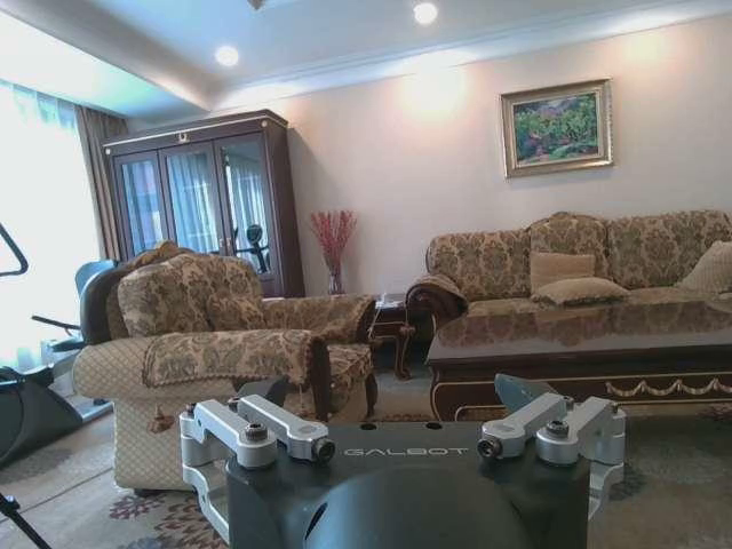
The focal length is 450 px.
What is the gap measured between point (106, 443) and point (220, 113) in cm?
288.9

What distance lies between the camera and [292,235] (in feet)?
12.606

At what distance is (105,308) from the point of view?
5.777 ft

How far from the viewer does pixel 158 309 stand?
5.777ft

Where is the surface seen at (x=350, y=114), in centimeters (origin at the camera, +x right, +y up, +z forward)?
(-14.7, 140.7, 381.5)

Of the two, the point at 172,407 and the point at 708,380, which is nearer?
the point at 708,380

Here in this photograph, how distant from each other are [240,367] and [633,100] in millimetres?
3449

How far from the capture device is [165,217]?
3806 millimetres

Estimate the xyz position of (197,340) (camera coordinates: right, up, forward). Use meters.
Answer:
(-0.618, -0.216, 1.630)

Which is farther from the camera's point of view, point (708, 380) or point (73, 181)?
point (73, 181)

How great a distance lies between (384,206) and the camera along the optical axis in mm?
3820

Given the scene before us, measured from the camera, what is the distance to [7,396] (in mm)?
2230

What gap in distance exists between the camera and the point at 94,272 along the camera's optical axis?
2.987 m

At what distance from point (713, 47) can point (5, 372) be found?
490.2 cm

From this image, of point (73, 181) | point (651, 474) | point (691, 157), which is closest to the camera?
point (651, 474)

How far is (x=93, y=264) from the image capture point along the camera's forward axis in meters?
3.104

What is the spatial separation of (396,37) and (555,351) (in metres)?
2.899

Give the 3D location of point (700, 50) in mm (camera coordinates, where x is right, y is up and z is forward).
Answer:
(2396, 1658, 3223)

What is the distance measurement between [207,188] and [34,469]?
230.2 centimetres

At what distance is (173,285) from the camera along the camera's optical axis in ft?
6.125

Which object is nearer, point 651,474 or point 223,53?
point 651,474

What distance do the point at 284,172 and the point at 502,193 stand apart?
180.8cm

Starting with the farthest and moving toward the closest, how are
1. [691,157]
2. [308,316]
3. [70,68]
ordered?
[691,157], [70,68], [308,316]
